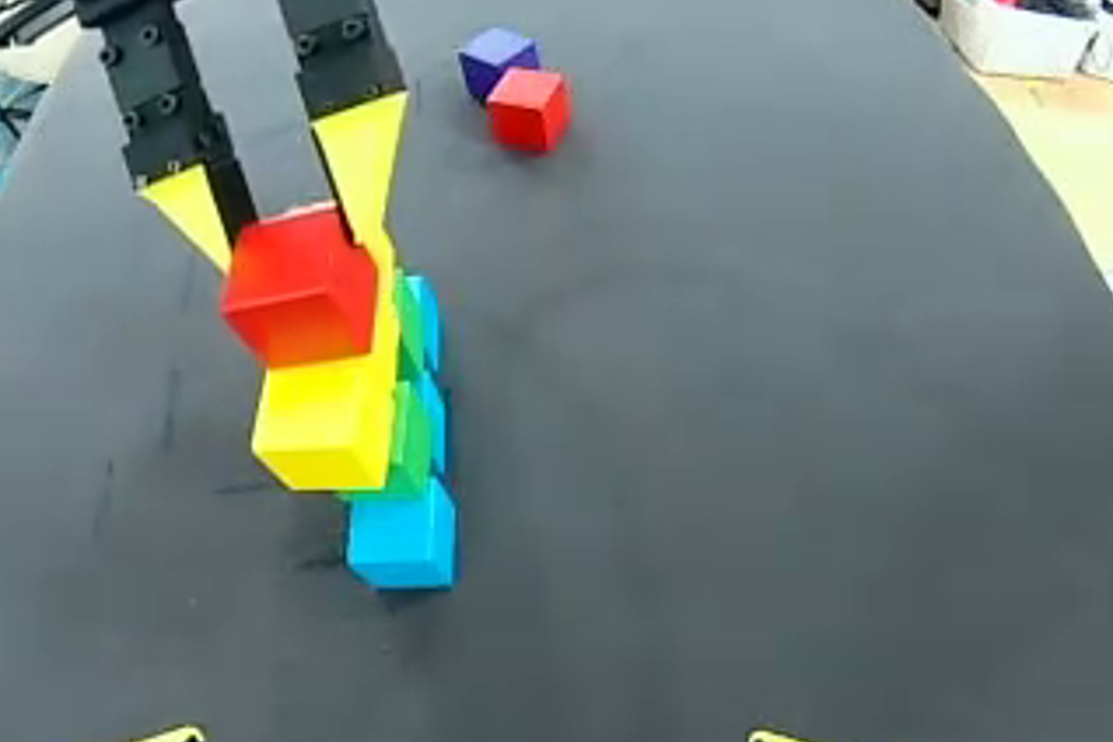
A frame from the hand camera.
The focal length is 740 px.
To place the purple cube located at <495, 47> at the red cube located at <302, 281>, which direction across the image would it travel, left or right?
left
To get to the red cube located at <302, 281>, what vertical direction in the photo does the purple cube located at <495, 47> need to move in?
down
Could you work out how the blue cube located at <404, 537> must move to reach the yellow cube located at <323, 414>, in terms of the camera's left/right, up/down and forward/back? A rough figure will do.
18 mm left, 37 mm up and 44 mm back
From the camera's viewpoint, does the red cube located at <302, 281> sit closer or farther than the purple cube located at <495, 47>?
closer
